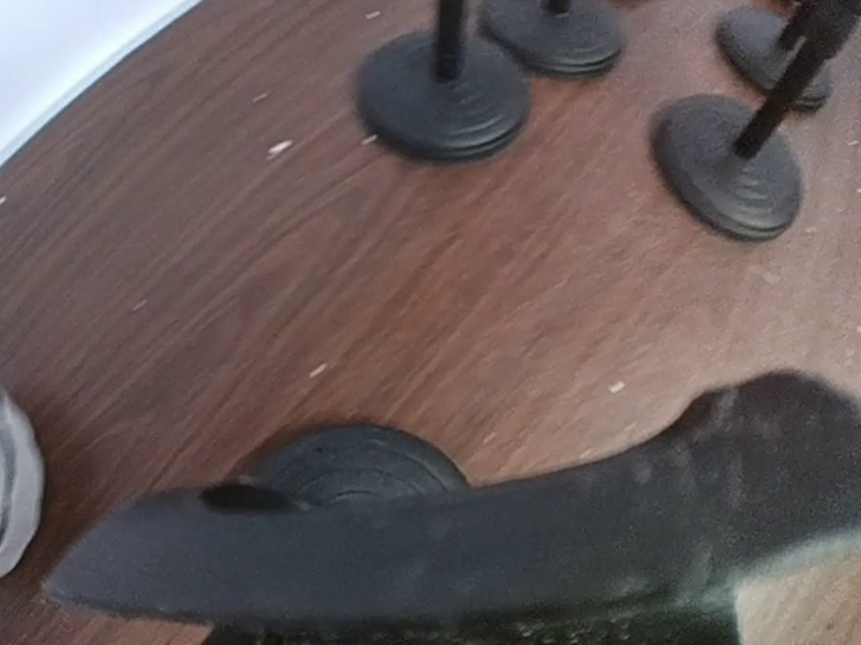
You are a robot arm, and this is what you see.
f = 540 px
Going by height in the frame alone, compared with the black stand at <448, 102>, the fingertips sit lower.
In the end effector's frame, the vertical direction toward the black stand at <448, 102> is up.
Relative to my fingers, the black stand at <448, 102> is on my right.
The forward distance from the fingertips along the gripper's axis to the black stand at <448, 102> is 26.4 cm.
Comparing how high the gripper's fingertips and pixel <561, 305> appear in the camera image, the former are lower.
